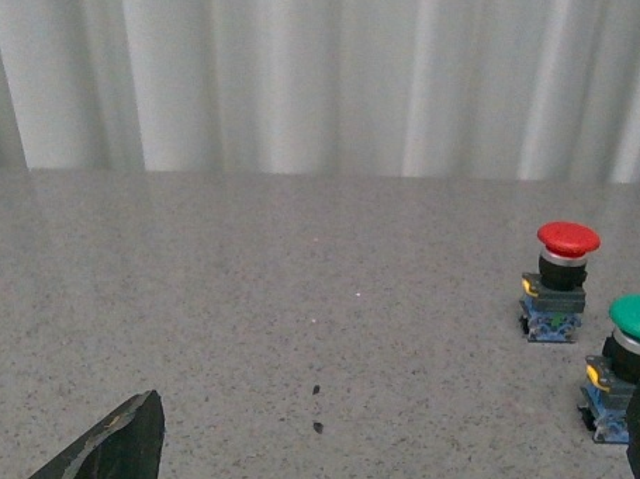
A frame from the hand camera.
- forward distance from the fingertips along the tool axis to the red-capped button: 242 mm
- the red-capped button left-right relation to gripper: Right
